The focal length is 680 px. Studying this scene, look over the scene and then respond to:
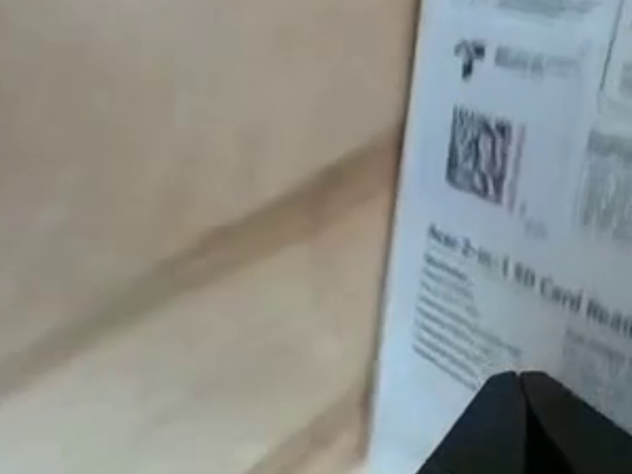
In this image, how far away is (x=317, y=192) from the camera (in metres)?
0.12

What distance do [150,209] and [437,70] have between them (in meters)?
0.05

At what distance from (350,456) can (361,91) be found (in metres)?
0.08

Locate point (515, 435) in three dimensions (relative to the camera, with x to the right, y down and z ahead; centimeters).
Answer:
(2.3, 2.3, 7.7)

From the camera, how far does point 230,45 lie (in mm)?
101

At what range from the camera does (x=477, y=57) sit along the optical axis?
0.10 metres

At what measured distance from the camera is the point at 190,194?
0.11m

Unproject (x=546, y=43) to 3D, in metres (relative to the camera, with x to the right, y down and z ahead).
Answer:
(0.033, -0.028, 0.095)

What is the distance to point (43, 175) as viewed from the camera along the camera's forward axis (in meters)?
0.09

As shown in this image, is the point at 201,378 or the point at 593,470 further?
the point at 201,378

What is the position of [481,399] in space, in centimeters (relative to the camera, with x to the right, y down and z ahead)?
(2.3, 2.2, 9.0)

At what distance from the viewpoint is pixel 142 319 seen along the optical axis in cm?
10.8

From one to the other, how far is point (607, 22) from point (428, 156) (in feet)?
0.13

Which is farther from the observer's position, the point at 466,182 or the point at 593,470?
the point at 466,182

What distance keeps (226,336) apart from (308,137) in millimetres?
36

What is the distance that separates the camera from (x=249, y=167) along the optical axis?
0.11 metres

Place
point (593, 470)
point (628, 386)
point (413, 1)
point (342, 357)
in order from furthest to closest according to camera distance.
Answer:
1. point (342, 357)
2. point (413, 1)
3. point (628, 386)
4. point (593, 470)

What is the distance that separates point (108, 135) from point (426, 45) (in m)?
0.05

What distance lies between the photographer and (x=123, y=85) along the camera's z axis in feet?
0.31

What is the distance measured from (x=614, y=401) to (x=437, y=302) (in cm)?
3.6

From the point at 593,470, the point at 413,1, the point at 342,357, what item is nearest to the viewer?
the point at 593,470

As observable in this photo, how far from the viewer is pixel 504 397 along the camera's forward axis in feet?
0.30

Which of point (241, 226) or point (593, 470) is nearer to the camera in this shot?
point (593, 470)
